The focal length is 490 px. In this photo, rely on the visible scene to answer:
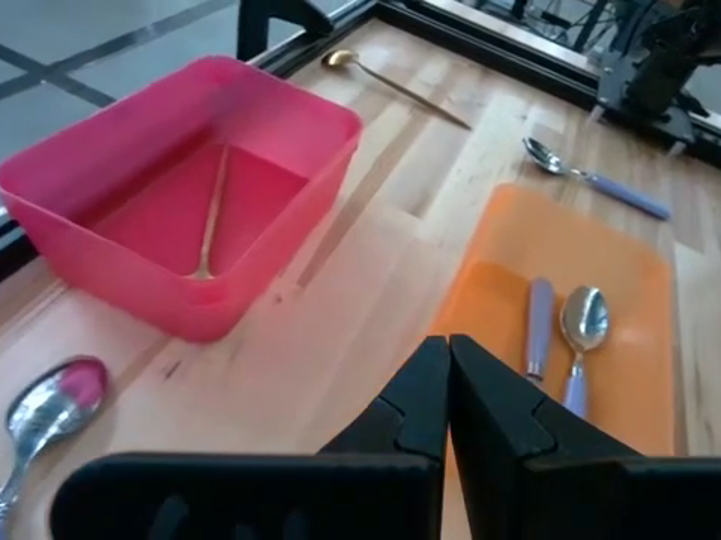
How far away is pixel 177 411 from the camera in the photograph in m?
0.252

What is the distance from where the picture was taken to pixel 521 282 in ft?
1.179

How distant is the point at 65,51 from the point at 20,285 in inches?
83.44

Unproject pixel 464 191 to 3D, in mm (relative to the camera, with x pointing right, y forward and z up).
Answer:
(93, 423, 69)

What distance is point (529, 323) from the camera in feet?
1.078

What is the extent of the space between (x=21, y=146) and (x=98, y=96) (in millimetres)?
355

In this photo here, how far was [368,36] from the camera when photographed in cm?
58.7

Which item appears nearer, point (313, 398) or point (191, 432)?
point (191, 432)

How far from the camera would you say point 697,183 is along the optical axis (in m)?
0.524

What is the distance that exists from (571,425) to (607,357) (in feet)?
0.966

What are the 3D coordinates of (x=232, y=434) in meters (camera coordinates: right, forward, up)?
(-0.063, 0.249, -0.082)

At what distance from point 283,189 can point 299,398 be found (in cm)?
17.0

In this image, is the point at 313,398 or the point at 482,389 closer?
the point at 482,389

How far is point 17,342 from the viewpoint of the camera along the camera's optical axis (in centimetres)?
26.1

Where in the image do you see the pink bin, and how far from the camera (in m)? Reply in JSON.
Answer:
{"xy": [171, 197], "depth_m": 0.344}

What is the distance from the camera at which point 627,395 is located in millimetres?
275

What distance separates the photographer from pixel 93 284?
27.0 cm

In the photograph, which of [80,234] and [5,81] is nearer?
[80,234]
